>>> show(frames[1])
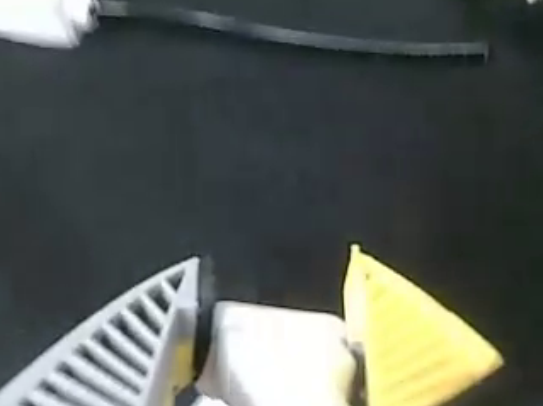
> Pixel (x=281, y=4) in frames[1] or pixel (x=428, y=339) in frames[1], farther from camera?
Pixel (x=281, y=4) in frames[1].
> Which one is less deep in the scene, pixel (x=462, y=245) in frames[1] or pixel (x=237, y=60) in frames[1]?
Pixel (x=462, y=245) in frames[1].
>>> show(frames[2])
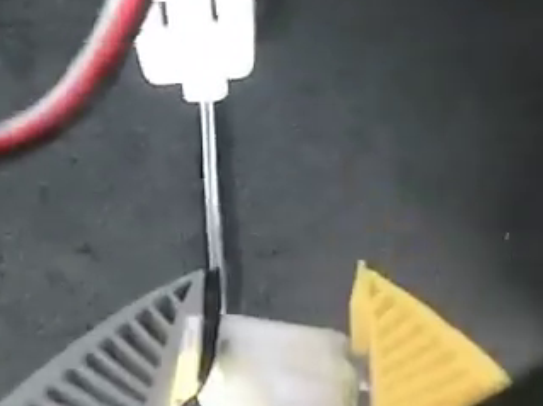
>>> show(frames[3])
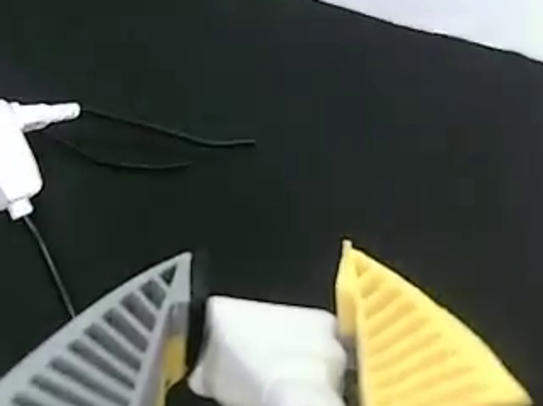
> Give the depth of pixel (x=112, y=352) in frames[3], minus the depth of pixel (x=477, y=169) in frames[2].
-120 mm.
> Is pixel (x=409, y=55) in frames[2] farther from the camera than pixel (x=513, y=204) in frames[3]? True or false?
False.
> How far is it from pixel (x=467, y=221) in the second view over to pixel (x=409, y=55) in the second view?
54 mm.
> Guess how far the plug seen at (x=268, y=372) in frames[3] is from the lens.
107 mm.
